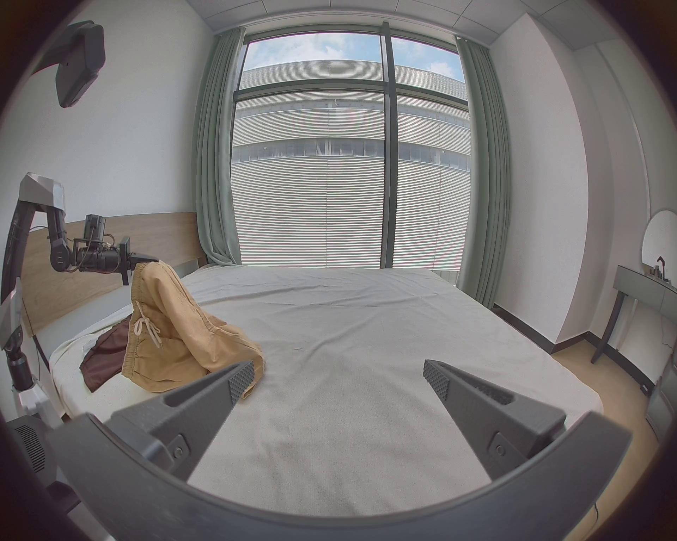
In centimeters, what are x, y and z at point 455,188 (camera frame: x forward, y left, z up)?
(132.9, -100.4, 71.1)

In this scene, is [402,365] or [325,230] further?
[325,230]

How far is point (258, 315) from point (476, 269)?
166.8cm

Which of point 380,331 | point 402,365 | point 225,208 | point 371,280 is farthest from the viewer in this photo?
point 225,208

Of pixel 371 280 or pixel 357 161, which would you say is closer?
pixel 371 280

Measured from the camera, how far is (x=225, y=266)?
141.1 cm

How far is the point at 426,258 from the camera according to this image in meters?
1.496

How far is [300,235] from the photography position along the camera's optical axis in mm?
1530

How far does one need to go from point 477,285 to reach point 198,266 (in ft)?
8.105

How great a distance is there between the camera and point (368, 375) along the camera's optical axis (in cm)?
42.7

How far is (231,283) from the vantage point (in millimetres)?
1049

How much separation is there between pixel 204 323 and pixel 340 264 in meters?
1.282

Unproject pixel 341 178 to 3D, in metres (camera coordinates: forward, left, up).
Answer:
(1.420, -0.025, 0.764)

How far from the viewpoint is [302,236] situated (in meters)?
1.531

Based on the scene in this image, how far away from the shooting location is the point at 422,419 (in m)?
0.288

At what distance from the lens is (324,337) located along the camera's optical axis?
1.935ft

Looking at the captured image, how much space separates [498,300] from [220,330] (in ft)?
6.805

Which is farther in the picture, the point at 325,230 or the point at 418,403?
the point at 325,230

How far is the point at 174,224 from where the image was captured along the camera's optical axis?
3.449 ft

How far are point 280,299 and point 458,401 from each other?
2.884 ft

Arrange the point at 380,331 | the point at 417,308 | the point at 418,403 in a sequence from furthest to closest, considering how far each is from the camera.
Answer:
1. the point at 417,308
2. the point at 380,331
3. the point at 418,403

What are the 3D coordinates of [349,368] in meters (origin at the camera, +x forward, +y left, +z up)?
(0.455, -0.028, -0.261)

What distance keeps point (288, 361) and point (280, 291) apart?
53.3 centimetres
